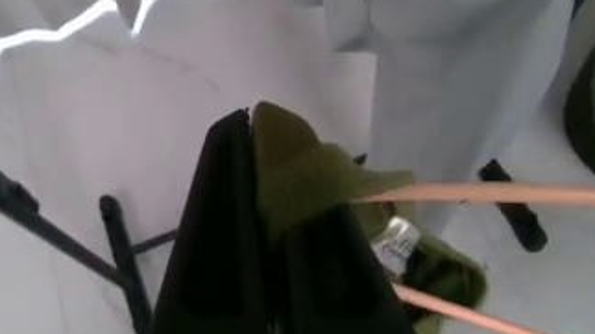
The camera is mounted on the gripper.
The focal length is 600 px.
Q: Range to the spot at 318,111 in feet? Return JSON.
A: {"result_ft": 4.2}
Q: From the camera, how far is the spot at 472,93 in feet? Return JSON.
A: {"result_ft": 1.8}
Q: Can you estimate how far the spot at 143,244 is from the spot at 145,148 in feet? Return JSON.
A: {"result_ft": 0.7}
